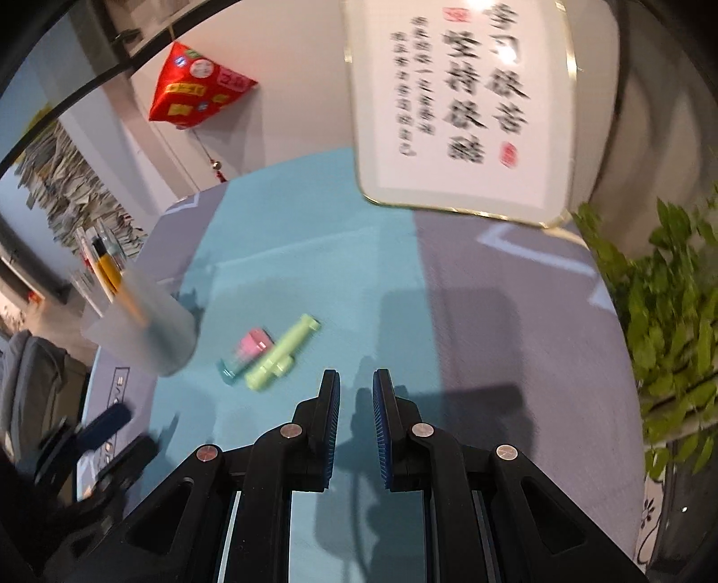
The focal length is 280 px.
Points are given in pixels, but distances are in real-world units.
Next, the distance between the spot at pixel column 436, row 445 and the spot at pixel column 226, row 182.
Roughly 44.9 centimetres in a straight line.
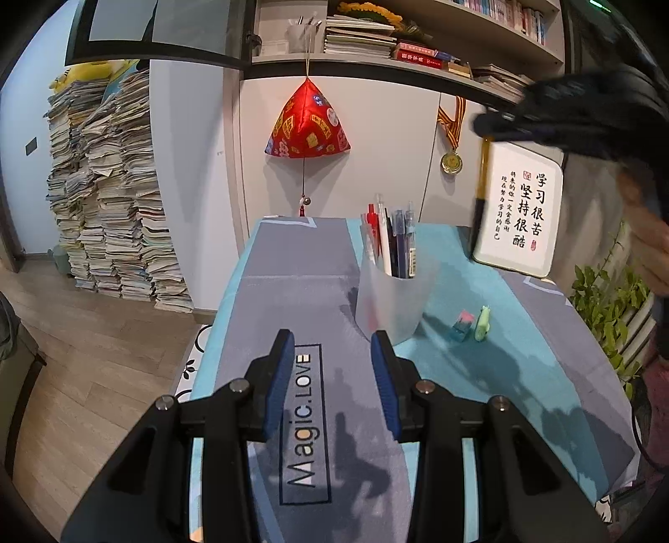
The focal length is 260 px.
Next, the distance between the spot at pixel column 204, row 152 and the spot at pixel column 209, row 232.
Roughly 23.9 centimetres in a straight line.
